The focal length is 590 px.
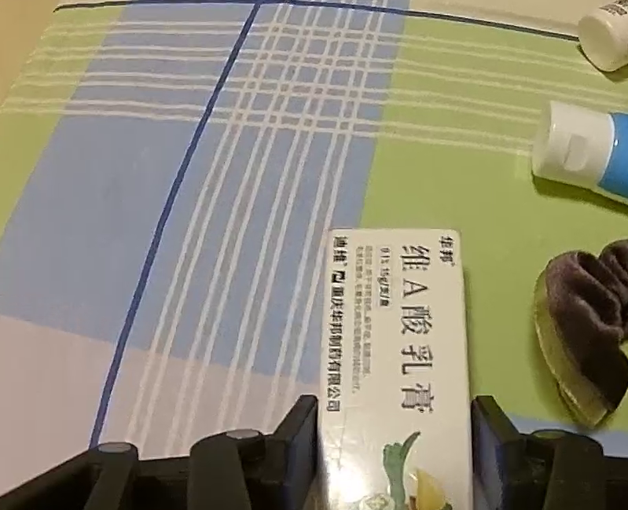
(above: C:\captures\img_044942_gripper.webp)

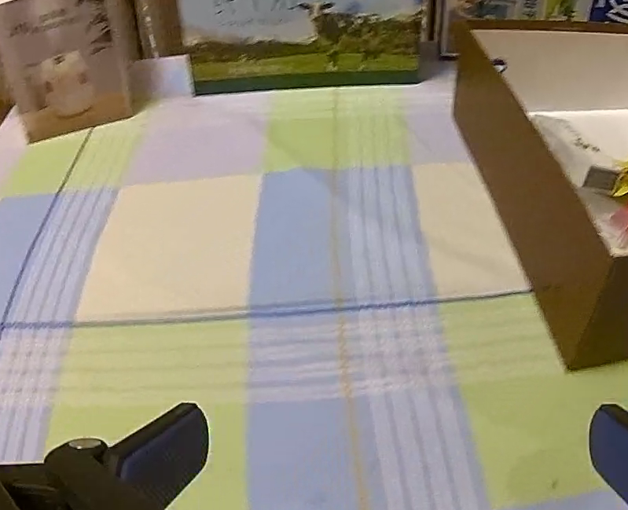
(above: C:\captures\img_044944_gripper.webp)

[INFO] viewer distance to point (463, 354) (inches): 16
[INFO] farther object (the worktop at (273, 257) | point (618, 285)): worktop at (273, 257)
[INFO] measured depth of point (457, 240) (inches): 19
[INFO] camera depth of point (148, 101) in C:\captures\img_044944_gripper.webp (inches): 27
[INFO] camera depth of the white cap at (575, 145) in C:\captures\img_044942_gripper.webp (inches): 7
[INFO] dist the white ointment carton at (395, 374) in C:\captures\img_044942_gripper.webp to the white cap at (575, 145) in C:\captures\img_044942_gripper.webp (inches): 4
